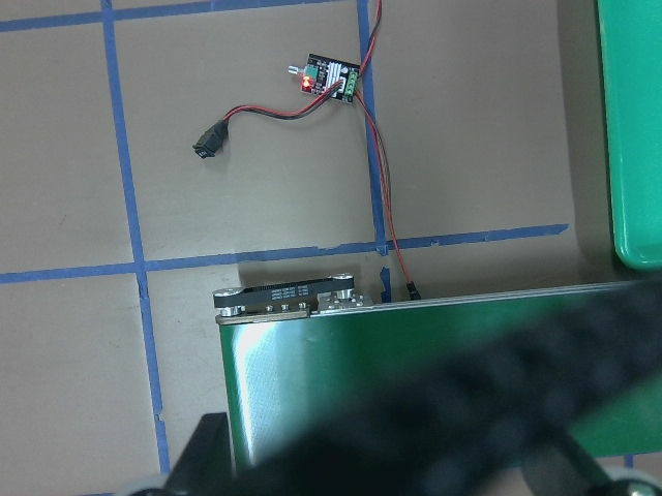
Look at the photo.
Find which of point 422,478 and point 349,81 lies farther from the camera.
point 349,81
